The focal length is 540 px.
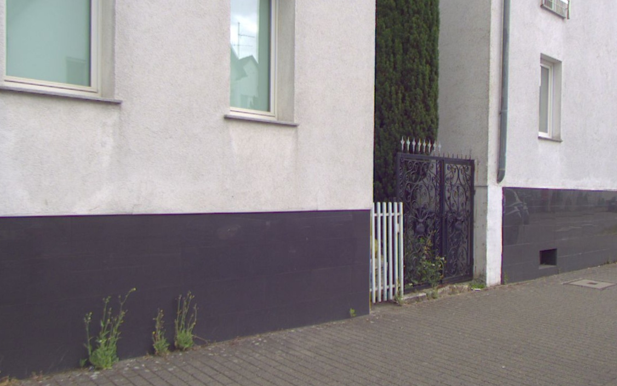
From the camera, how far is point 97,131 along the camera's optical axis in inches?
162

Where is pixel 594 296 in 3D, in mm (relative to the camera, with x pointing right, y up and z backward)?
(3956, -1384, -7555)

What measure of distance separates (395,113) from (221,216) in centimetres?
350

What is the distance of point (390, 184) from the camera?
7.61 metres

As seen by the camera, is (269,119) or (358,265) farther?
(358,265)

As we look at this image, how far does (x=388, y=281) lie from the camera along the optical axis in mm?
6861

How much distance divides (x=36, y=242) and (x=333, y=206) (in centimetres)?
298

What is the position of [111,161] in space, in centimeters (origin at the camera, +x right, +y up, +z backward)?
(-152, 24, -419)

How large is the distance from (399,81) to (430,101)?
20.1 inches

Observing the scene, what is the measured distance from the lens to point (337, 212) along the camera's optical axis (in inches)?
229

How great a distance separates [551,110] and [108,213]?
8326 millimetres

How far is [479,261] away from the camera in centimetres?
829

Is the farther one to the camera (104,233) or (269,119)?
(269,119)

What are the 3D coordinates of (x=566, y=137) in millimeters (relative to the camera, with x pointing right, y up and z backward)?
(4623, 953, -9785)

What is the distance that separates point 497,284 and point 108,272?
600 cm

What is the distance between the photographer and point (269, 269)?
17.1ft

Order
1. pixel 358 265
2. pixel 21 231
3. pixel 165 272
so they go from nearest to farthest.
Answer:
pixel 21 231 < pixel 165 272 < pixel 358 265

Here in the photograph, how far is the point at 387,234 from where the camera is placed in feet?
21.9

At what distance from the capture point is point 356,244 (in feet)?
19.7

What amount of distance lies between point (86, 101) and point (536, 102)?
295 inches

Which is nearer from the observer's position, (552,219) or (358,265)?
(358,265)

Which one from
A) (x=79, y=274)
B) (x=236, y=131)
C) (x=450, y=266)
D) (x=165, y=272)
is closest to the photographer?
(x=79, y=274)

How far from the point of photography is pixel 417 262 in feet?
25.1
